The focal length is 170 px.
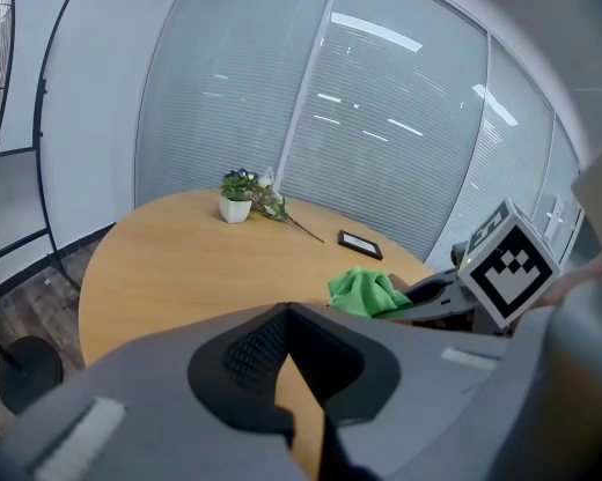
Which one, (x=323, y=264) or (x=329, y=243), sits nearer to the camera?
(x=323, y=264)

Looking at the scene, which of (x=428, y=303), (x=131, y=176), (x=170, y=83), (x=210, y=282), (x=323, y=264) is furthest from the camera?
(x=131, y=176)

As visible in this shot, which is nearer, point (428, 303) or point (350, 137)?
point (428, 303)

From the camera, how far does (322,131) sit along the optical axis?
2.589 feet

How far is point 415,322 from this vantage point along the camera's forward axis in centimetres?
15.5

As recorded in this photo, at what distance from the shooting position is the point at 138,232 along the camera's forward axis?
274 millimetres

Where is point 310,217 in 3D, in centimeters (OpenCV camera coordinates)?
(4.1, -9.2, 71.0)

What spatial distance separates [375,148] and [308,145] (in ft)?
1.179

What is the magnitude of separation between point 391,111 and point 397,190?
0.432 meters

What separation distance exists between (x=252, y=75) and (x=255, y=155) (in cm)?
44.2

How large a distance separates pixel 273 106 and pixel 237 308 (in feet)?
3.032

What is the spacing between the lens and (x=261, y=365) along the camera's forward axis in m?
0.084

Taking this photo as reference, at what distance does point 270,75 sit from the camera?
2.158 ft

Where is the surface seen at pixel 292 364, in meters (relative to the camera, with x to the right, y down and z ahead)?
(-0.009, 0.151, 0.190)

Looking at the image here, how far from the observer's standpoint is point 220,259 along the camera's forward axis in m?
0.311

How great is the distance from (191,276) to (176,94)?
1.153 metres

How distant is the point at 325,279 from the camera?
0.370 m

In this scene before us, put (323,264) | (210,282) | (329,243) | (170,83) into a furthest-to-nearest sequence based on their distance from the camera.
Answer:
(170,83)
(329,243)
(323,264)
(210,282)

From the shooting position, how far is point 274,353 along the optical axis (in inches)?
3.76

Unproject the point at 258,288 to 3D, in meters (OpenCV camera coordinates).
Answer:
(-0.070, 0.081, 0.284)

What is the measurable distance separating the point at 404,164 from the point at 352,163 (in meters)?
0.302

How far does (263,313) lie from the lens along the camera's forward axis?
0.327 ft

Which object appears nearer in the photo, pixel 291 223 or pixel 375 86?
pixel 291 223
